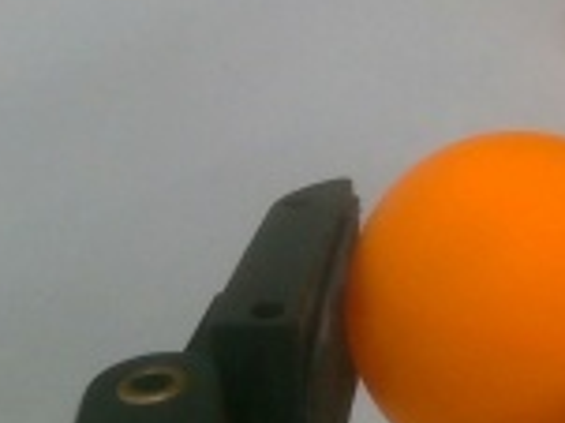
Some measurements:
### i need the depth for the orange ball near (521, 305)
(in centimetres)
About 6.6 centimetres

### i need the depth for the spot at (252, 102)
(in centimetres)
About 22.2 centimetres

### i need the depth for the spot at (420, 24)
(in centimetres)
About 24.6 centimetres

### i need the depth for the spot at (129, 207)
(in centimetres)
About 20.1 centimetres

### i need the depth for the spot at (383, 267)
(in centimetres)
About 7.6 centimetres

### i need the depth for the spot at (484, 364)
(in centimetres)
About 6.8 centimetres

